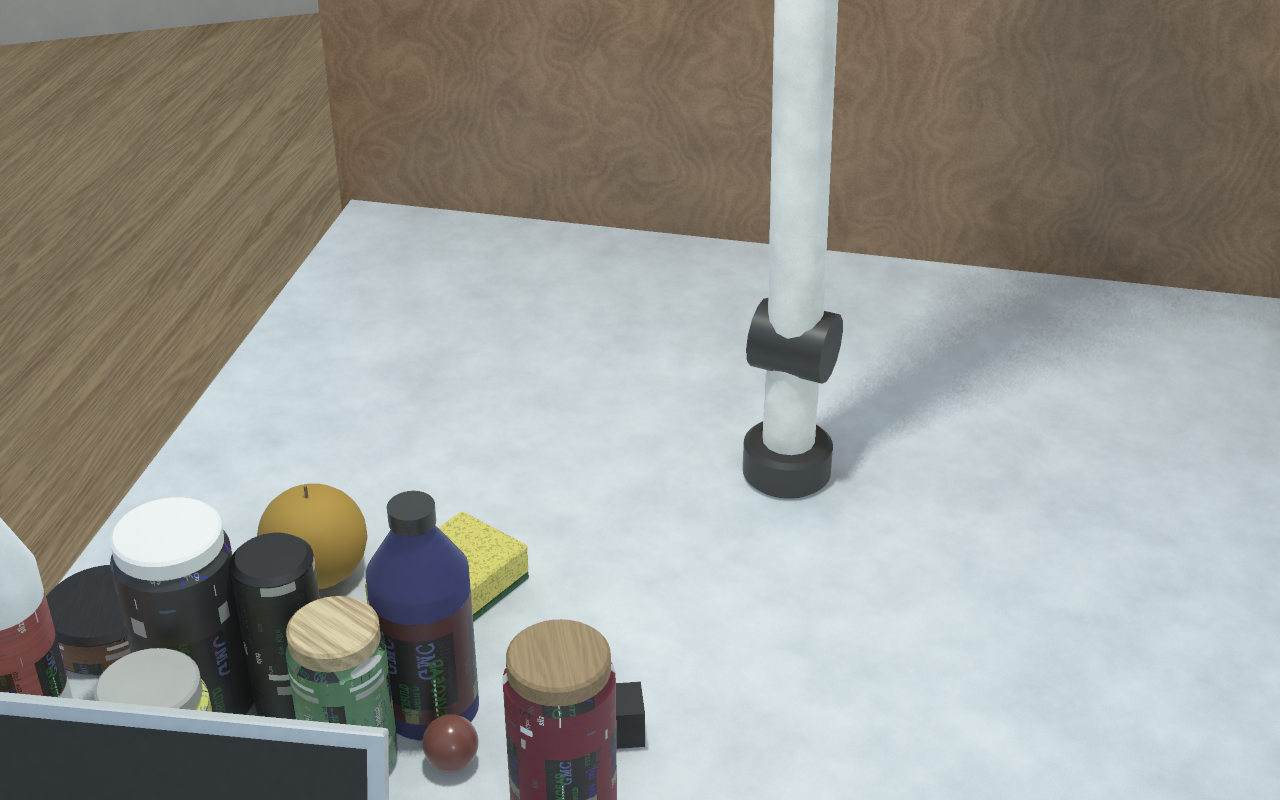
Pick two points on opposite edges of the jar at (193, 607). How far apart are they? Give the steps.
Physical size ≈ 6.9 cm
Endpoints: (123, 618), (235, 601)
Size in the image = √((235 − 123)² + (618 − 601)²) = 113 px
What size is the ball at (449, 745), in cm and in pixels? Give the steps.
Physical size ≈ 3.6 cm
Endpoints: (443, 770), (457, 715)
Size in the image = √((457 − 443)² + (770 − 715)²) = 57 px
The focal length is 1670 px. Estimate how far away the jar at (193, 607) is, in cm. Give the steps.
Distance from the camera = focal length × physical size ÷ size in the image = 1670 × 6.9 ÷ 113 = 102.0 cm
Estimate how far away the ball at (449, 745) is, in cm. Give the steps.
Distance from the camera = focal length × physical size ÷ size in the image = 1670 × 3.6 ÷ 57 = 105.5 cm
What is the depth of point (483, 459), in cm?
136.8
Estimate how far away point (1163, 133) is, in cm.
150.9
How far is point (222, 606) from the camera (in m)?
1.065
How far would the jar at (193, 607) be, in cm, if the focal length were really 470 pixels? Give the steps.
Distance from the camera = focal length × physical size ÷ size in the image = 470 × 6.9 ÷ 113 = 28.7 cm
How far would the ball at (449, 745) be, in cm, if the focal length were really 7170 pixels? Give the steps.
Distance from the camera = focal length × physical size ÷ size in the image = 7170 × 3.6 ÷ 57 = 452.8 cm
